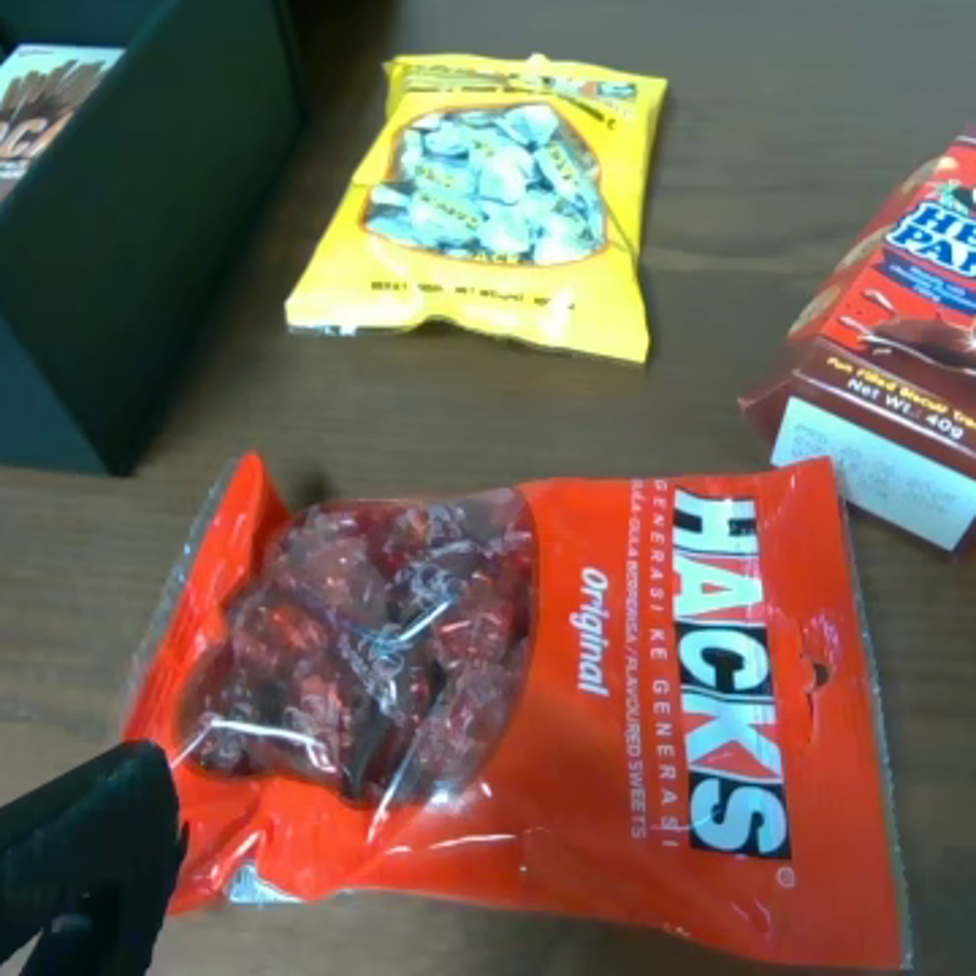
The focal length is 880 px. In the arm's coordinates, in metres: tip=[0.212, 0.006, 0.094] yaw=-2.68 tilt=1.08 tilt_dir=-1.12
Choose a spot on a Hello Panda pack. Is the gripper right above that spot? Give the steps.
Hello Panda pack: pixel (925, 389)
Going straight down, the gripper lands at: (577, 967)
Gap right in the image ≈ 0.086 m
Gap up in the image ≈ 0.123 m
Image right, in the arm's axes = (cos(yaw), sin(yaw)) = (cos(-2.68), sin(-2.68)) = (-0.895, -0.445)
Image up, in the arm's axes = (-sin(yaw), cos(yaw)) = (0.445, -0.895)
Move = gap right × image right + gap up × image up = 0.086 × (-0.895, -0.445) + 0.123 × (0.445, -0.895) = (-0.022, -0.148) m
Target = tip + move = (0.212, 0.006) + (-0.022, -0.148) = (0.190, -0.142) m
Length of the move = √((-0.022)² + (-0.148)²) = 0.150 m
Lined up (within 0.02 m)? 0.150 ≥ 0.02, so no
